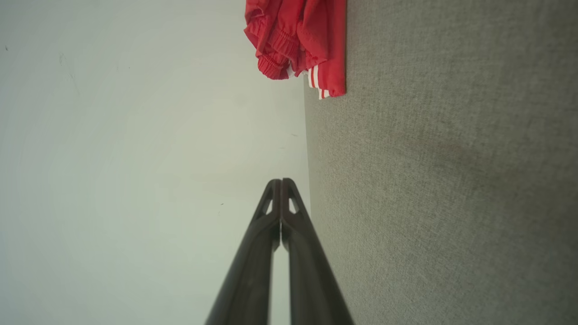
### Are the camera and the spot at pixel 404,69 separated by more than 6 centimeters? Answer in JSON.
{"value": true}

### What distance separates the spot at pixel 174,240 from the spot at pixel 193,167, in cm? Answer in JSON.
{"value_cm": 26.5}

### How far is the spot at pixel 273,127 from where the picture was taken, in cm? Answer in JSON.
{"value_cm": 55.3}

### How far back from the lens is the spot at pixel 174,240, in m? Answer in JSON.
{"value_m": 0.662}

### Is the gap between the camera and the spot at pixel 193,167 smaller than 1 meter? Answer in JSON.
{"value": true}

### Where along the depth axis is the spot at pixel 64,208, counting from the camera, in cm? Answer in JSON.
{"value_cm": 55.9}

